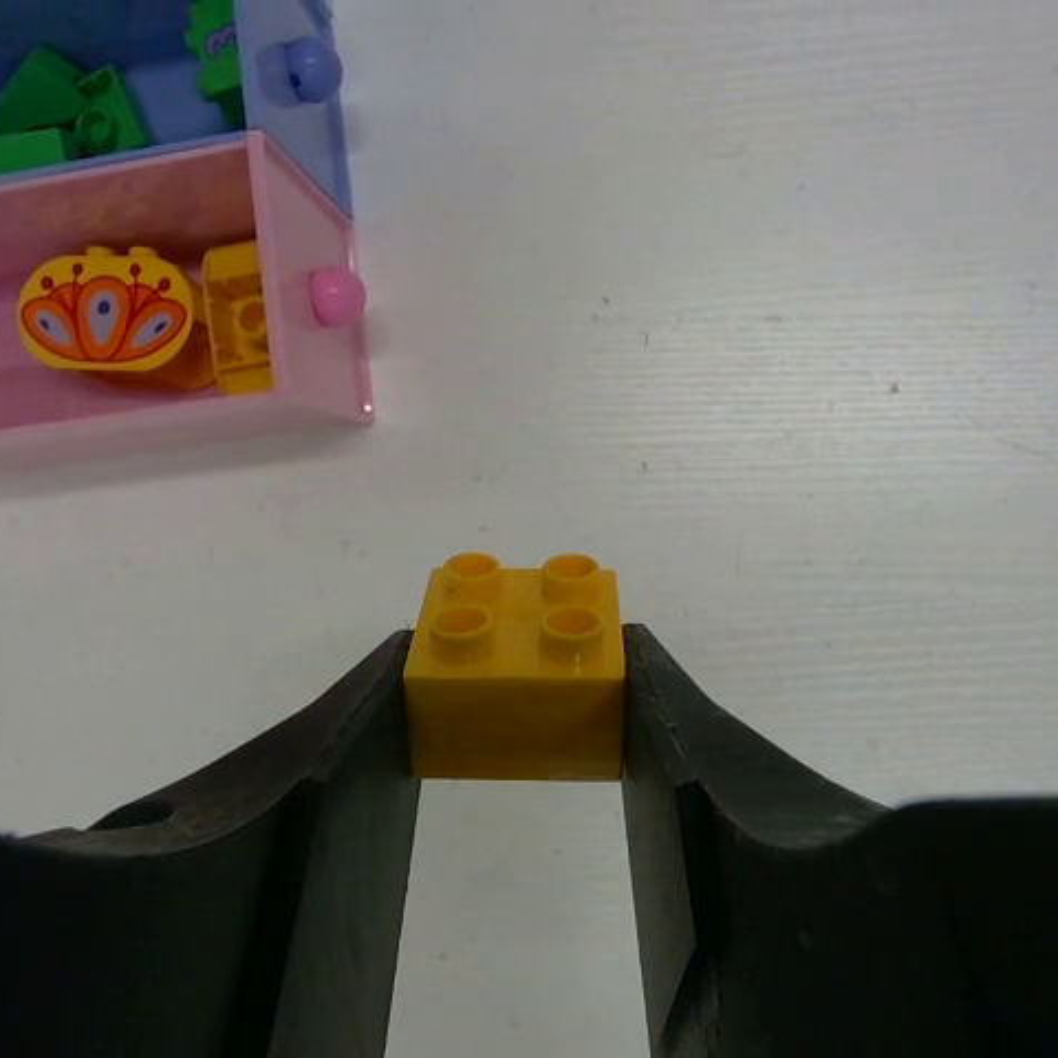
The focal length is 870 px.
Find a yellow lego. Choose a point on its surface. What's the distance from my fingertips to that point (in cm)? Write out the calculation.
Where the fingertips would meet: at (522, 648), depth ≈ 14.9 cm
Yellow lego: at (516, 662), depth ≈ 12.5 cm
Forward = object depth - fingertip depth = 12.5 - 14.9 = -2.4 cm
Right of the fingertips ≈ 0.0 cm
Down from the fingertips ≈ -0.1 cm
Total distance = √(forward² + right² + down²) = √((-2.4)² + 0.0² + (-0.1)²) = 2.4 cm
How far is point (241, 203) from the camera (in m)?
0.28
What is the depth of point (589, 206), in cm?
30.4
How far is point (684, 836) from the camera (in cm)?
7.2
